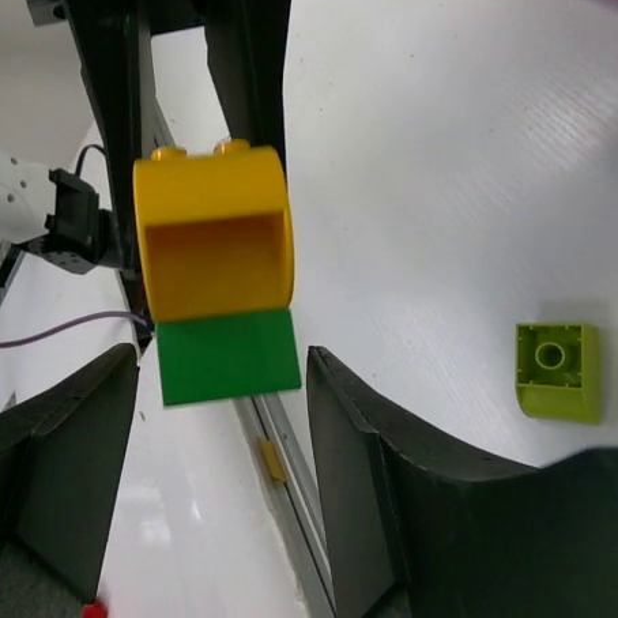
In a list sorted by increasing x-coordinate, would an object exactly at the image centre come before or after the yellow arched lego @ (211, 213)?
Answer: after
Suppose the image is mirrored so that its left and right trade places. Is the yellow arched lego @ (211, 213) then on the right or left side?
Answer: right
